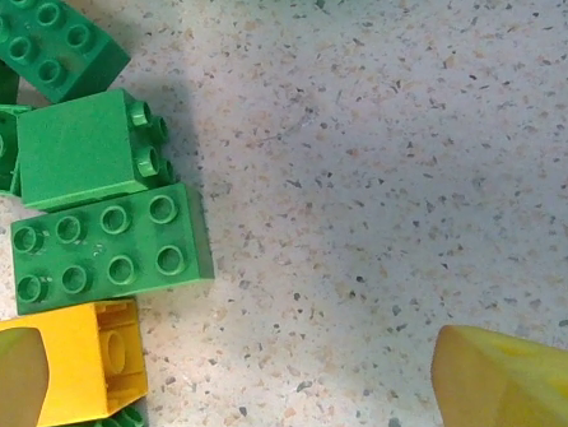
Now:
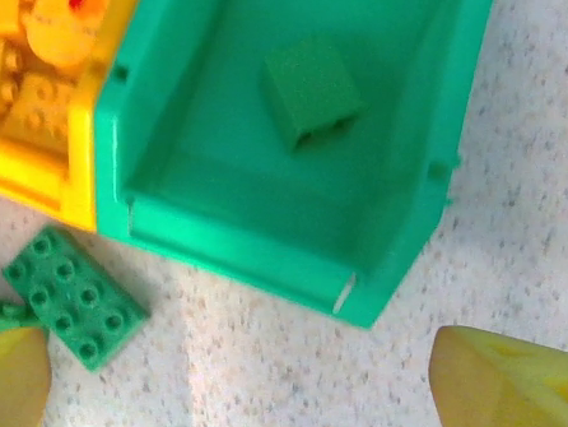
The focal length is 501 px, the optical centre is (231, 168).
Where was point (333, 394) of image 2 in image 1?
[356, 110]
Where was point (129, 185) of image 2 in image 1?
out of view
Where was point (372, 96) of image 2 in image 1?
out of view
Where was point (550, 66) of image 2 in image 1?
out of view
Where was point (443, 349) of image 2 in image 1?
on the gripper
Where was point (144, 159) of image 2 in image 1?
out of view
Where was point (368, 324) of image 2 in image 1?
out of view
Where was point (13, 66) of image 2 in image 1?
out of view
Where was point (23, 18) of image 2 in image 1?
out of view
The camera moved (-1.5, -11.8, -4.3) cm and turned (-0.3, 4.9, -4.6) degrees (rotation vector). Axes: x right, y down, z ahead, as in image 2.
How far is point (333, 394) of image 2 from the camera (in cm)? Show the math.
Same point in image 1: (356, 110)
Lens distortion: small
Without the rotation = (356, 110) rotated by (0.3, -4.9, 4.6) degrees = (316, 117)
Disparity in y = 117 - 394 = -277 px
Pixels from centre = 117 - 168 = -51 px
Depth = (focal length × move down - pixels from centre × move ahead) / disparity = (501 × (-11.8) - (-51) × (-4.3)) / (-277) = (-5911.8 - 219.3) / (-277) = -6131.1 / (-277) = 22.1 cm
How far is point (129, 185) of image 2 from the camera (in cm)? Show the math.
Same point in image 1: out of view, so can't triangulate
Depth by eye ≈ 20.3 cm
